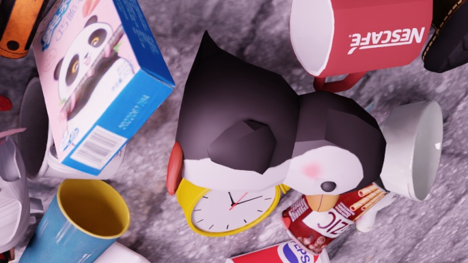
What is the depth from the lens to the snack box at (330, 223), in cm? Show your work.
Opposite edges: (294, 241), (374, 183)
Physical size parallel to the image plane ≈ 12.1 cm
Size in pixels = √((374 - 294)² + (241 - 183)²) = 99 px
Focal length ≈ 630 px
Depth = focal length × physical size / size in pixels = 630 × 12.1 / 99 = 77.0 cm
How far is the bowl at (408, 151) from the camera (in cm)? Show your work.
Opposite edges: (416, 102), (416, 200)
Physical size parallel to the image plane ≈ 11.5 cm
Size in pixels = 200 - 102 = 98 px
Depth = focal length × physical size / size in pixels = 630 × 11.5 / 98 = 73.9 cm
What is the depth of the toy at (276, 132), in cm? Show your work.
Opposite edges: (179, 110), (385, 155)
Physical size parallel to the image plane ≈ 18.6 cm
Size in pixels = √((385 - 179)² + (155 - 110)²) = 211 px
Depth = focal length × physical size / size in pixels = 630 × 18.6 / 211 = 55.5 cm
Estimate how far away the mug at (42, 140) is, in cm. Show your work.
Opposite edges: (23, 93), (117, 171)
Physical size parallel to the image plane ≈ 10.1 cm
Size in pixels = √((117 - 23)² + (171 - 93)²) = 122 px
Depth = focal length × physical size / size in pixels = 630 × 10.1 / 122 = 52.2 cm
